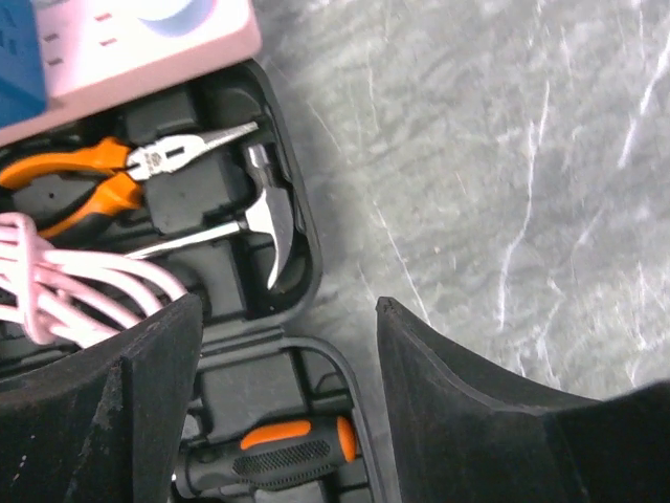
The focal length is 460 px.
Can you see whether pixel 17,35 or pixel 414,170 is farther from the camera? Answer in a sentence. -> Of pixel 17,35 and pixel 414,170, the more distant from the viewpoint is pixel 414,170.
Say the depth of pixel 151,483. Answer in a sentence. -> The camera is separated from pixel 151,483 by 3.9 inches.
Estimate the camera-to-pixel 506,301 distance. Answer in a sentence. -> Pixel 506,301 lies at roughly 9.9 inches from the camera.
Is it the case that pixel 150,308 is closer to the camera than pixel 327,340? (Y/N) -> Y
